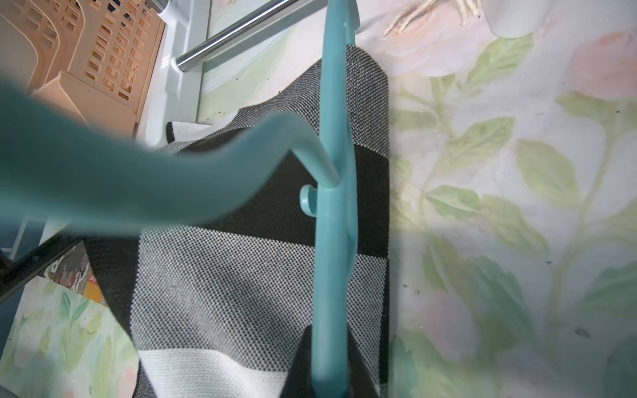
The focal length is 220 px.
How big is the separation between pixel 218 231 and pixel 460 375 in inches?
6.76

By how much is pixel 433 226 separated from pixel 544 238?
6.2cm

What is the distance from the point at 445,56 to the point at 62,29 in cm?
55.8

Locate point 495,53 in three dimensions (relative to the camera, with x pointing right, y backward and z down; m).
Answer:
(0.138, -0.178, -0.114)

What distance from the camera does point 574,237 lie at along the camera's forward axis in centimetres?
13.3

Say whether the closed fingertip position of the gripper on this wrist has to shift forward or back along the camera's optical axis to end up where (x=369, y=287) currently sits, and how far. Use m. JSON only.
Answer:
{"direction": "forward", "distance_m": 0.040}

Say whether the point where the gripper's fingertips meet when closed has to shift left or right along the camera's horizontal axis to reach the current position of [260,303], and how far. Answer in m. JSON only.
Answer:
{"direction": "left", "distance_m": 0.035}

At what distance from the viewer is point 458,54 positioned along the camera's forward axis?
19.0 cm

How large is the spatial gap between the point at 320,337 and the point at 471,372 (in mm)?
127

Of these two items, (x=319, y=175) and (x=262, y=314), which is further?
(x=262, y=314)

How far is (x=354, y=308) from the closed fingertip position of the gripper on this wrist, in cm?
3.8

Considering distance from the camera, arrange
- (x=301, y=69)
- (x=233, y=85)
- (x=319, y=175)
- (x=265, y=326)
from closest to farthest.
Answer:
(x=319, y=175)
(x=265, y=326)
(x=301, y=69)
(x=233, y=85)

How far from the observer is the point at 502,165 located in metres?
0.156

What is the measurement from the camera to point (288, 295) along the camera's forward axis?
13.0cm

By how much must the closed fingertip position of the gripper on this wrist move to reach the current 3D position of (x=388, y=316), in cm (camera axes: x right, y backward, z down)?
(4.3, -5.2, 1.7)

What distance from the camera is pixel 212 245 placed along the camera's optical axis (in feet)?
0.460

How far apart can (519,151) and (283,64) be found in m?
0.255

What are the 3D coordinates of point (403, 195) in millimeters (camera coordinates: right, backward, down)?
(65, -177, -8)

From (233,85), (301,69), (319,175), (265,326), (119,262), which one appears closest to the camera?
(319,175)

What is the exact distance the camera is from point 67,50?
14.04 inches

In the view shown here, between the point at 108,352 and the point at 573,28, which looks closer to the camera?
the point at 573,28

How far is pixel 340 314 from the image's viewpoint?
6.7cm

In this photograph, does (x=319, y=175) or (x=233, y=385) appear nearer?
(x=319, y=175)

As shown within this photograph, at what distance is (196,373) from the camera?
12.8 cm

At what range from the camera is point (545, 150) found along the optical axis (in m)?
0.149

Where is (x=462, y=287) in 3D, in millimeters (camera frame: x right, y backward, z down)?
(93, -148, 49)

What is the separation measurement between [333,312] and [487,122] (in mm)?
179
